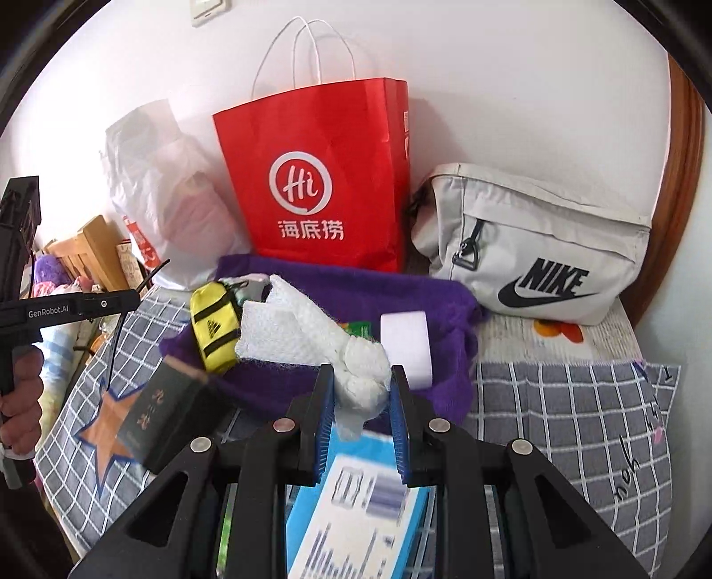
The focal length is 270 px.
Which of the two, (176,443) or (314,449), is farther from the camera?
(176,443)

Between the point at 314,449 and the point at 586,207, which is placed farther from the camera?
the point at 586,207

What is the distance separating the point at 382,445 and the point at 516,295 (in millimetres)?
241

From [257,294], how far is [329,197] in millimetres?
160

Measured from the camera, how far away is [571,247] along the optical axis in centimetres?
25.0

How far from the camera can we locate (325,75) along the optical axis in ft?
0.96

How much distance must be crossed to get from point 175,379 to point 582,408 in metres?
0.45

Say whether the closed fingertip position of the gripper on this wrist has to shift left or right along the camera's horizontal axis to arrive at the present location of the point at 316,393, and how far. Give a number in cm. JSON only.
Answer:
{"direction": "left", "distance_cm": 1.8}

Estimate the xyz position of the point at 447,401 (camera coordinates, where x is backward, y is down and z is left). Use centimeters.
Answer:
(-22.7, 8.8, -7.7)

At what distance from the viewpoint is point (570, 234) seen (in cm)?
24.7

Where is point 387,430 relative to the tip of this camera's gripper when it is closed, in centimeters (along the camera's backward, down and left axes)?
(-10.5, 8.2, -2.3)

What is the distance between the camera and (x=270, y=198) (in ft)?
1.09

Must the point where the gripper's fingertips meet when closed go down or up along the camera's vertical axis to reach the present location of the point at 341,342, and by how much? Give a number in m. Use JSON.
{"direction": "up", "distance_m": 0.019}

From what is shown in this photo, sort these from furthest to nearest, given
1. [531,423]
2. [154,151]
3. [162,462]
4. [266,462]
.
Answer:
[154,151] > [531,423] > [162,462] > [266,462]

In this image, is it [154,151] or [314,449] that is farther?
[154,151]

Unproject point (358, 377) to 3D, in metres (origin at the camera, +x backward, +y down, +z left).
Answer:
(-0.115, 0.032, 0.002)

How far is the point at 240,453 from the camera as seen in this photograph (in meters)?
0.07

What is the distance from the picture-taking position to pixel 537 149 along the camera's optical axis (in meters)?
0.30

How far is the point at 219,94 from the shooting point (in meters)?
0.33

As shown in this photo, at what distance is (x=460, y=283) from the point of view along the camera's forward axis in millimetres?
327

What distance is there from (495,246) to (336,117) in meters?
0.23

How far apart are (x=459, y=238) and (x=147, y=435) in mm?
408

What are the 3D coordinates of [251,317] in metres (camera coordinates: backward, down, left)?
(-0.139, 0.008, 0.060)

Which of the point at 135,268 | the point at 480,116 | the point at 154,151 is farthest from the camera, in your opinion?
the point at 135,268

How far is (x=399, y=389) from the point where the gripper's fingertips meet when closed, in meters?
0.03

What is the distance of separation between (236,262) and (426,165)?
328 mm

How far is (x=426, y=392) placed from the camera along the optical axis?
24.7 centimetres
